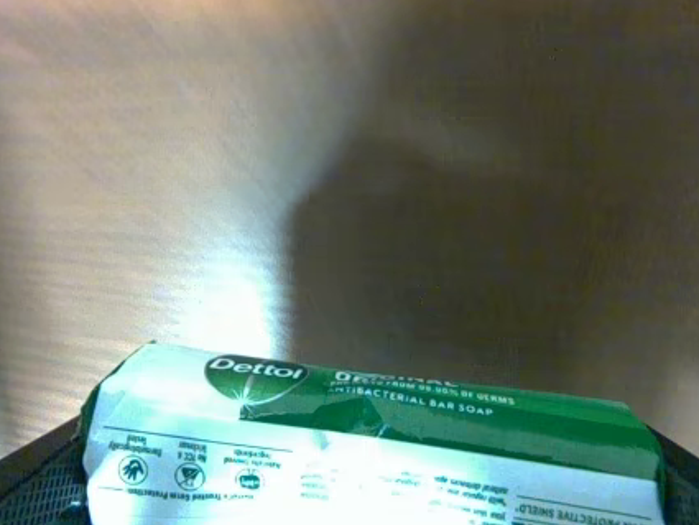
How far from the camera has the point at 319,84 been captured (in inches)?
4.55

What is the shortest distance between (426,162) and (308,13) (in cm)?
4.0

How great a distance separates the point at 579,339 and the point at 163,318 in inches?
4.15

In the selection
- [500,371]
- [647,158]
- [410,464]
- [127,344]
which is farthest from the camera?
[127,344]

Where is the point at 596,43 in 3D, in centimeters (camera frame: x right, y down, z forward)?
(4.6, -4.1, 9.9)

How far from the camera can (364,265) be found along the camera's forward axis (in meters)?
0.12

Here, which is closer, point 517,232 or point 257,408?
point 257,408

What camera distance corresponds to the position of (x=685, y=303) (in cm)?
10.7

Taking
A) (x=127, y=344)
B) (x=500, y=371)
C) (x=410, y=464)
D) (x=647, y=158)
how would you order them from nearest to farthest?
(x=410, y=464), (x=647, y=158), (x=500, y=371), (x=127, y=344)

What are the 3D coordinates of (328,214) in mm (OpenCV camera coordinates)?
(-5, -11, 124)

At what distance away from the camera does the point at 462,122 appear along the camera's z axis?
110 millimetres

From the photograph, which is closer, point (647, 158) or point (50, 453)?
point (50, 453)

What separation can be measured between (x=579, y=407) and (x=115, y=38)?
0.12 m

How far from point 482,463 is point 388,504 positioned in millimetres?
14

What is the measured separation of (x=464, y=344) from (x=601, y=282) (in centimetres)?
3.3

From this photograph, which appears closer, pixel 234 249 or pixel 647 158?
pixel 647 158

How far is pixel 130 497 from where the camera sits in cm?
7.7

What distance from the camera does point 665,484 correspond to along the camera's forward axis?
71mm

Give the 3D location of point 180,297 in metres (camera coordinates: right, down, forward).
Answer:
(-0.045, 0.009, 0.142)

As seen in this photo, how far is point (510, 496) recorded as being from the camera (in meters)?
0.07

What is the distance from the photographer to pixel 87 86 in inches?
5.19

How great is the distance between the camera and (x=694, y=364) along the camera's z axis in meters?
0.11
